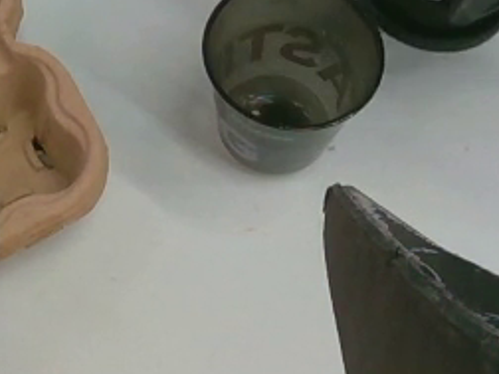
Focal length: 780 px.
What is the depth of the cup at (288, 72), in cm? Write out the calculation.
Actual size ≈ 9.3 cm
Edge pixels: (215, 7), (342, 121)
Apparent size = sqrt((342 - 215)^2 + (121 - 7)^2) = 171 px
Distance from the camera = focal length * actual size / apparent size = 780 * 9.3 / 171 = 42.4 cm
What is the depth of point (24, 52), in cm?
41.1
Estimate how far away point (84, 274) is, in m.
0.421
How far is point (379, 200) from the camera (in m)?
0.440
